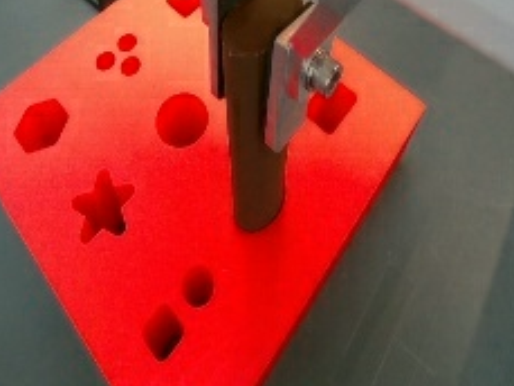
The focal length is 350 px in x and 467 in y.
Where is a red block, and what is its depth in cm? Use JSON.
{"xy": [185, 313], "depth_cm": 18.3}
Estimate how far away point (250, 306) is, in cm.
18.4
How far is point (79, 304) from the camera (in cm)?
18.5
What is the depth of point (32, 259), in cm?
24.8
